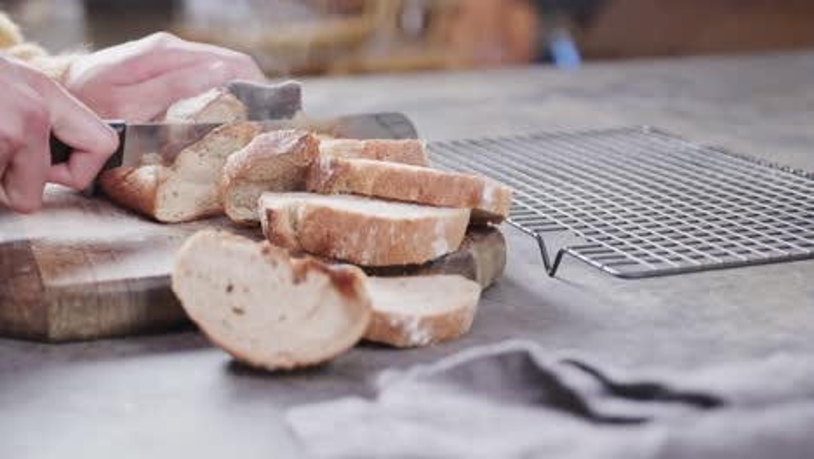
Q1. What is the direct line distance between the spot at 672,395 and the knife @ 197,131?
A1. approximately 39 cm

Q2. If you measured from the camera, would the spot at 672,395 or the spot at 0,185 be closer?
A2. the spot at 672,395

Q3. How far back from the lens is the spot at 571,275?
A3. approximately 97 cm

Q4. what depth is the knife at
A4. approximately 106 cm

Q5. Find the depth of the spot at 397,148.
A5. approximately 101 cm

